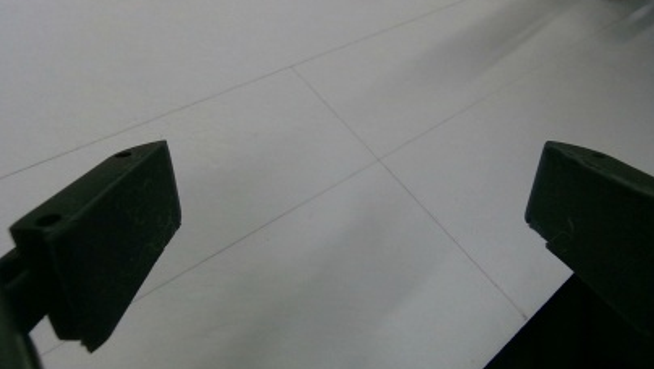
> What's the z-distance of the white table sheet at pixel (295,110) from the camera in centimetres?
Estimated at 21.7 cm.
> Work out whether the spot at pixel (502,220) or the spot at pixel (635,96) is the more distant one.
Looks like the spot at pixel (635,96).
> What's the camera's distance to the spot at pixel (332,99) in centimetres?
Its depth is about 22.5 cm.
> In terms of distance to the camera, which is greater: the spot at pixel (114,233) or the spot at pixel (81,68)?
It would be the spot at pixel (81,68).
